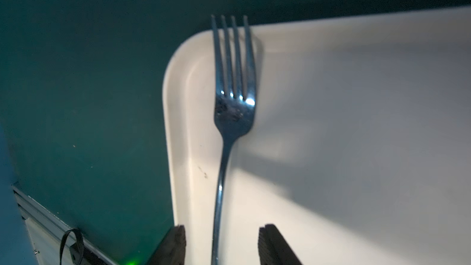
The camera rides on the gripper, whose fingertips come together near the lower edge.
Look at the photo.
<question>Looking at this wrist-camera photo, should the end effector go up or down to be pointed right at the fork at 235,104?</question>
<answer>up</answer>
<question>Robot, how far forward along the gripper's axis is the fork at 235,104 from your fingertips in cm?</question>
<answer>4.2</answer>
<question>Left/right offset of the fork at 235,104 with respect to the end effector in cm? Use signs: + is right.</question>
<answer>0.5</answer>
